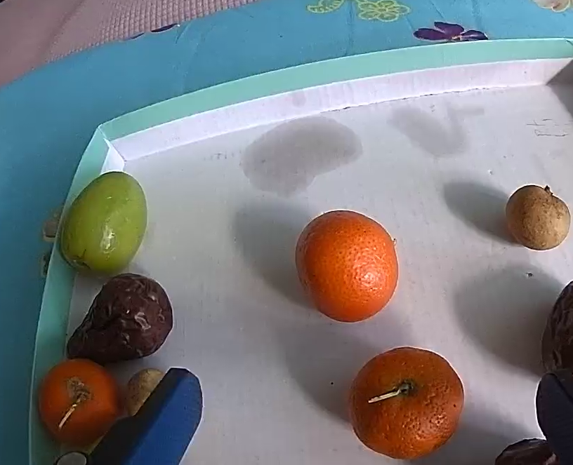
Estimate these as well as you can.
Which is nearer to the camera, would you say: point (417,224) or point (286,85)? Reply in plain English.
Depth-wise, of point (417,224) and point (286,85), the nearer is point (417,224).
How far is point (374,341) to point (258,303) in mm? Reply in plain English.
Point (258,303) lies at a distance from point (374,341) of about 50 millimeters.
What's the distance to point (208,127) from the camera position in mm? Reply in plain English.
Seen from the camera, point (208,127) lies at a depth of 233 millimeters.
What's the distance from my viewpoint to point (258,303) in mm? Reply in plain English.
As far as I can tell, point (258,303) is 175 millimeters from the camera.
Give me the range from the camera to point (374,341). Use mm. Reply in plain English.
The distance between the camera and point (374,341) comes out to 154 millimeters.
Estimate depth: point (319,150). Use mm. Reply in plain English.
Point (319,150) lies at roughly 211 millimeters from the camera.
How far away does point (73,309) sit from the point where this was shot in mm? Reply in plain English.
The z-distance from the camera to point (73,309) is 186 millimeters.
